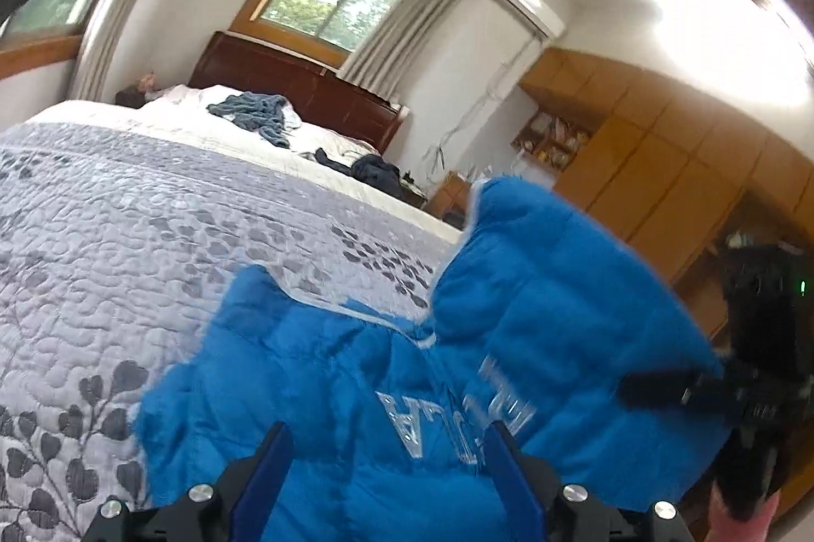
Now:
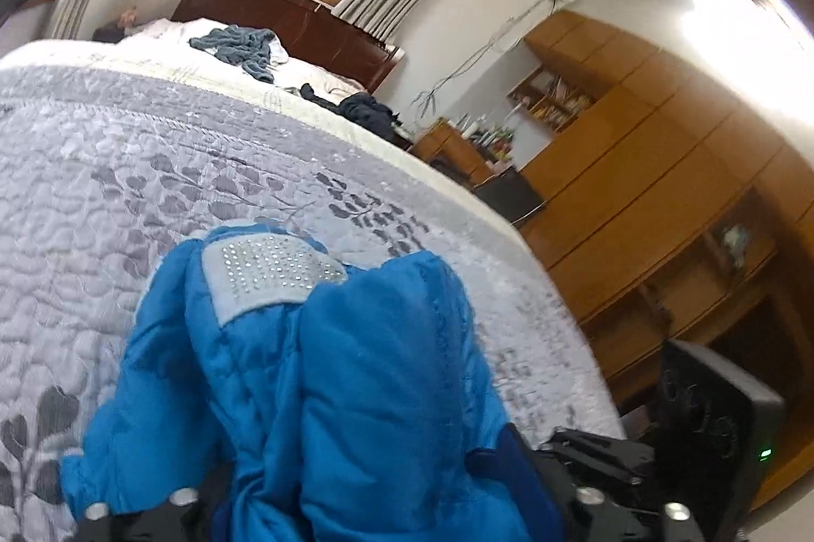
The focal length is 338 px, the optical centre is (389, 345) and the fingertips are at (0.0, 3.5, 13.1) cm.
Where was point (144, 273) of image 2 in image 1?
[199, 295]
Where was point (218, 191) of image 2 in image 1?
[252, 240]
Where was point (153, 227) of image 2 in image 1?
[203, 264]
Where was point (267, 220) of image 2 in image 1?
[293, 263]
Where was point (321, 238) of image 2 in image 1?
[337, 277]
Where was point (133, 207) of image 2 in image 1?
[186, 248]
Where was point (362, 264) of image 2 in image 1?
[372, 298]
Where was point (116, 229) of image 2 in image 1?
[175, 263]
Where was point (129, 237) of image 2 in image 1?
[185, 269]
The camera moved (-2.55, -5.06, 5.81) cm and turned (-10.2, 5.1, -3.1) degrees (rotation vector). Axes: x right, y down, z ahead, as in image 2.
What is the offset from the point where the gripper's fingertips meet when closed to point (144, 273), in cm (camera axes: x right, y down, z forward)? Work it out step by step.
In image 1: (199, 295)
Lens distortion: large, but it mostly cancels out here
Without the rotation = (199, 295) rotated by (10.2, -5.1, 3.1) degrees = (152, 214)
Disparity in y = 214 - 273 = -59 px
Pixels from centre = 214 - 345 = -131 px
Depth = (focal length * move down - pixels from centre * move ahead) / disparity = (338 * (-5.06) - (-131) * 5.81) / (-59) = (-1710.28 - (-761.11)) / (-59) = -949.17 / (-59) = 16.1 cm
Right of the camera: about -14.8 cm
Down from the camera: about -4.3 cm
From the fingertips = (right, down, depth) - fingertips = (-14.8, -4.3, 16.1) - (0.0, 3.5, 13.1) = (-14.8, -7.8, 3.0) cm
Between the fingers? no
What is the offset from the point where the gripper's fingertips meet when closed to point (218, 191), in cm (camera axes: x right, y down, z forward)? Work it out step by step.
In image 1: (252, 240)
Lens distortion: too large to triangulate
Depth: about 25.0 cm
Right of the camera: about -15.2 cm
Down from the camera: about -13.7 cm
From the fingertips = (right, down, depth) - fingertips = (-15.2, -13.7, 25.0) - (0.0, 3.5, 13.1) = (-15.2, -17.2, 11.9) cm
Between the fingers? no
